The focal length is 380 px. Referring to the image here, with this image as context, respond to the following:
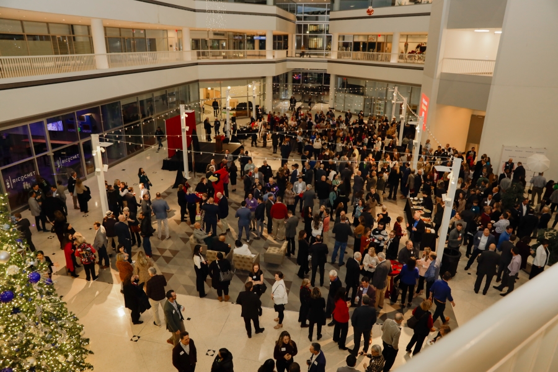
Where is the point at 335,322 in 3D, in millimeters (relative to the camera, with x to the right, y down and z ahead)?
(1041, 2525, 7121)

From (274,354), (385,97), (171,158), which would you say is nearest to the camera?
(274,354)

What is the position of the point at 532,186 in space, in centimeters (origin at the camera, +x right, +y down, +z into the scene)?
(931, 1, 1412)

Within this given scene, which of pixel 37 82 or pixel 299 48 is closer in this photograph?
pixel 37 82

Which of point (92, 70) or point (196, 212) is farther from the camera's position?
point (92, 70)

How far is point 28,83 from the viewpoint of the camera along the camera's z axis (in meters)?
11.7

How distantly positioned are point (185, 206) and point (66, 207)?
376 cm

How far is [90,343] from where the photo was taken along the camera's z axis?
7254 mm

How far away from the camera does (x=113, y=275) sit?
9.33m

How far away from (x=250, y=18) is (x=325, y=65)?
25.9ft

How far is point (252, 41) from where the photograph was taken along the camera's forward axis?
30.3 meters

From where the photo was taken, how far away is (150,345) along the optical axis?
7.25 metres

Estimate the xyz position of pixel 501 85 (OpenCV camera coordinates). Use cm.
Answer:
(894, -404, 1539)

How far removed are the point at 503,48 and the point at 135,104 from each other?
16400 millimetres

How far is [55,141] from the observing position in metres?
14.1

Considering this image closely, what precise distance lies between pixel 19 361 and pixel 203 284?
3.97m

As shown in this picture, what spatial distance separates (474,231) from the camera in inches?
415

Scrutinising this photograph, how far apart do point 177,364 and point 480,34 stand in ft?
65.7

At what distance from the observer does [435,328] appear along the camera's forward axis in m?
6.98

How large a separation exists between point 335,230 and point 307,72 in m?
30.9

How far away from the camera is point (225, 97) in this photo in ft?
90.4

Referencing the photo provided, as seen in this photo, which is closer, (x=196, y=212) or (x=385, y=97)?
(x=196, y=212)

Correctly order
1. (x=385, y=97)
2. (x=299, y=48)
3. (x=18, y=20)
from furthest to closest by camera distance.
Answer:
(x=299, y=48) > (x=385, y=97) > (x=18, y=20)
